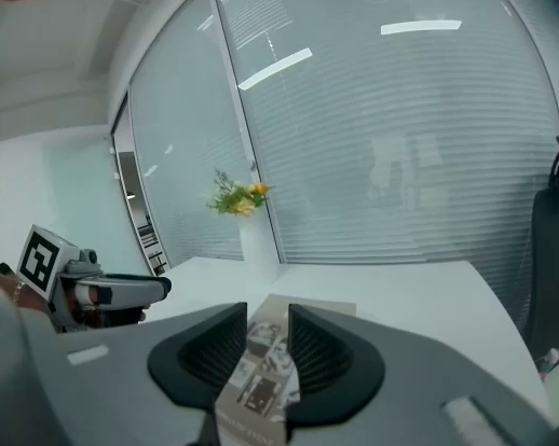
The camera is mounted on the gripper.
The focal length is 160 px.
(1) Pixel (278, 213) is how far from the camera (mm)? No need to be exact.
Solution: Estimated at 590 millimetres.
(2) Pixel (157, 102) is how far from the camera (mm)? No need to be exact.
Solution: Estimated at 725 millimetres.
(3) Pixel (148, 102) is how far from the camera (mm)? No need to be exact.
Solution: Estimated at 768 millimetres.
